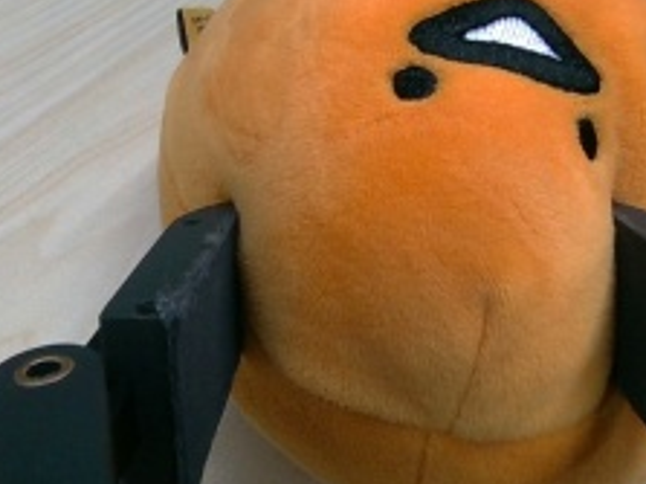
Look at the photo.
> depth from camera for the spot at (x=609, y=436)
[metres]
0.084 metres
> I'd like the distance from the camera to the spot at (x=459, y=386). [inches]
3.0 inches
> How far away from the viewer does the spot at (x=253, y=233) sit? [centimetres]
8.4 centimetres
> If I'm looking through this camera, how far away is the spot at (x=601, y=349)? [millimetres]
80 millimetres
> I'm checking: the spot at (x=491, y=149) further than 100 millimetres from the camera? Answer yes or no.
No
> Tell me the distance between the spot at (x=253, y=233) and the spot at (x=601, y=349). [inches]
1.9 inches
